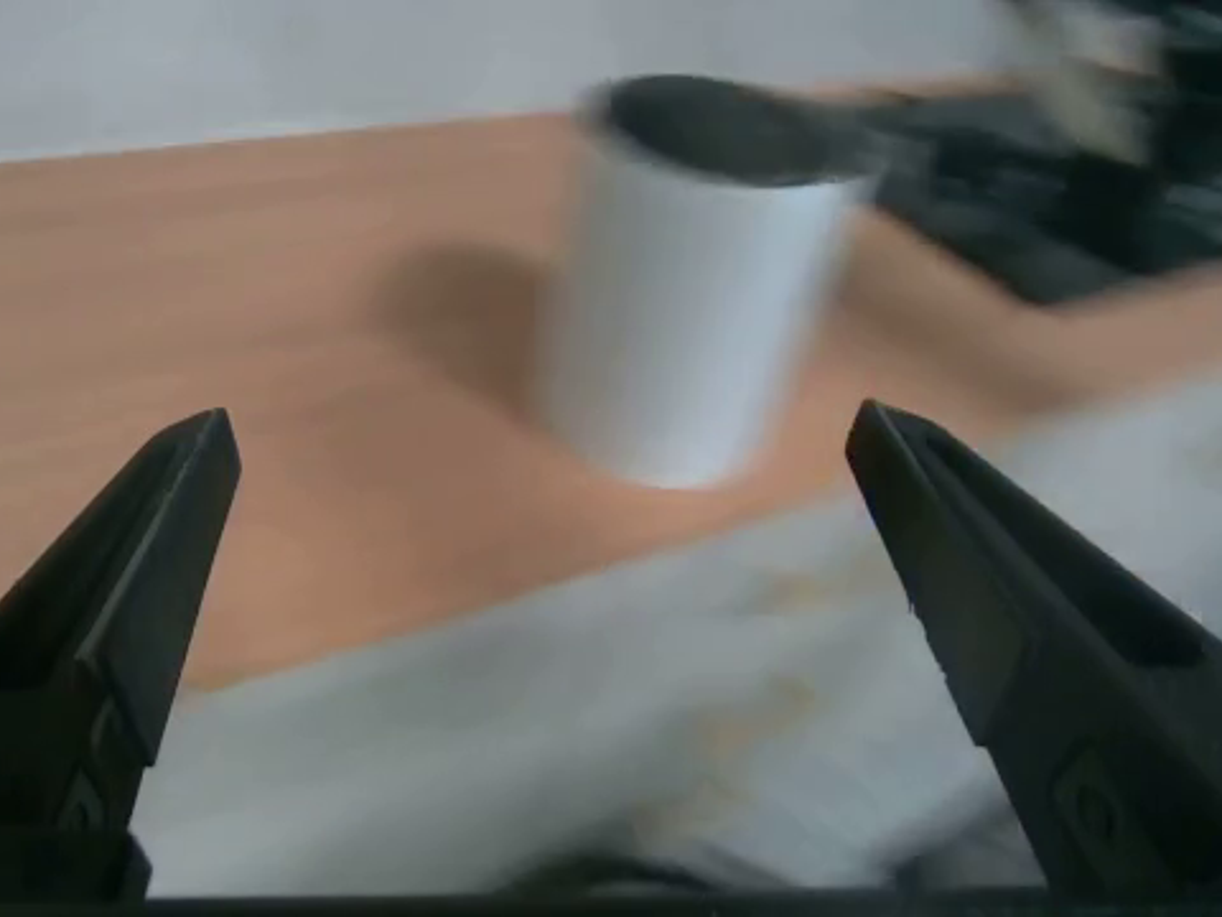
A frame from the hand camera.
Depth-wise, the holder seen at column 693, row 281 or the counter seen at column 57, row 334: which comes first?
holder

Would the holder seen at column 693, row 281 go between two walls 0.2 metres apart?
Yes

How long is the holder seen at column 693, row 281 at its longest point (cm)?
22.7

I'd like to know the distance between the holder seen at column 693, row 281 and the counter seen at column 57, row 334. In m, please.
0.425

